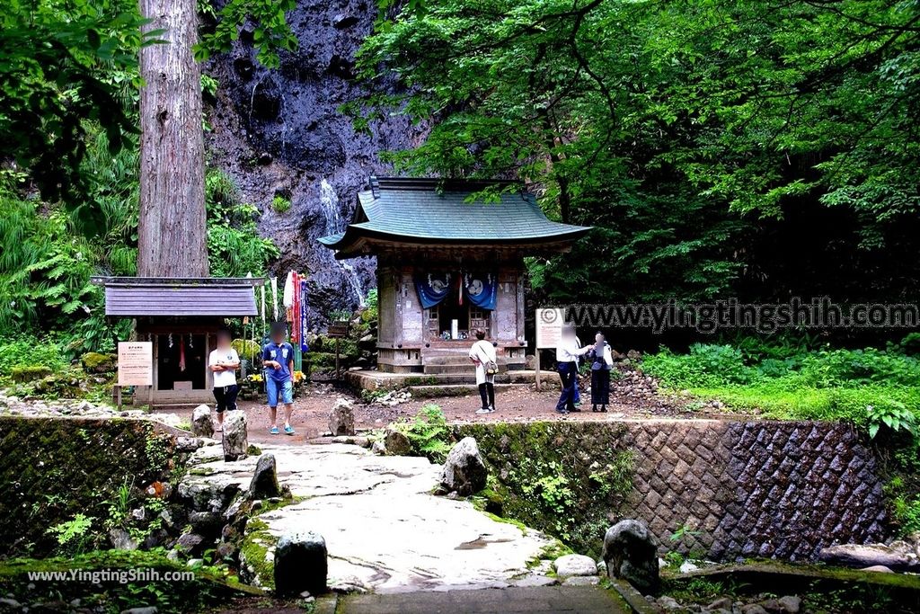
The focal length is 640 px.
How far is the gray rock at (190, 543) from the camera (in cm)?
652.7
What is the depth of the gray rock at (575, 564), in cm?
451.6
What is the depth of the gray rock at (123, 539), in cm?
758.2
